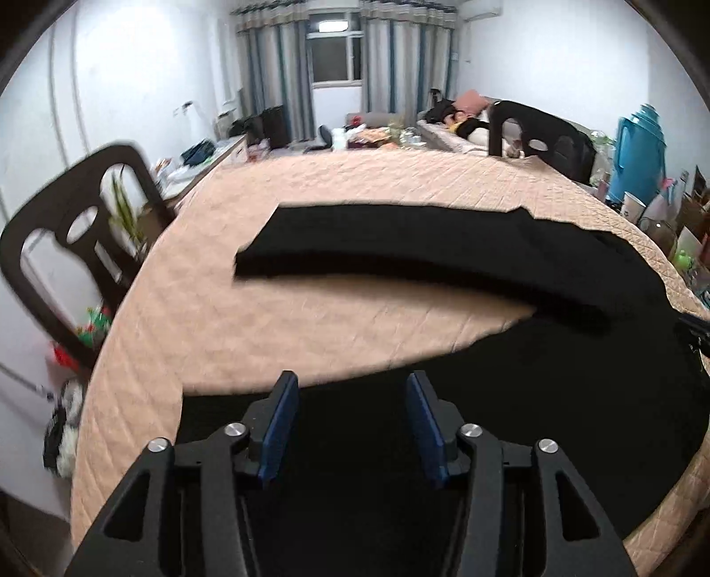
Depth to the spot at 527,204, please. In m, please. around 0.356 meters
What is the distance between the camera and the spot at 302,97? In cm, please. around 302.3 centimeters
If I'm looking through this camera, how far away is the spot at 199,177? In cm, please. around 147.9 centimeters
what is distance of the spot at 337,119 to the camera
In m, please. around 3.351 meters
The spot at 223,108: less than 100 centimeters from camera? no
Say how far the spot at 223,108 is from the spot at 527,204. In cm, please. around 356.3 centimeters
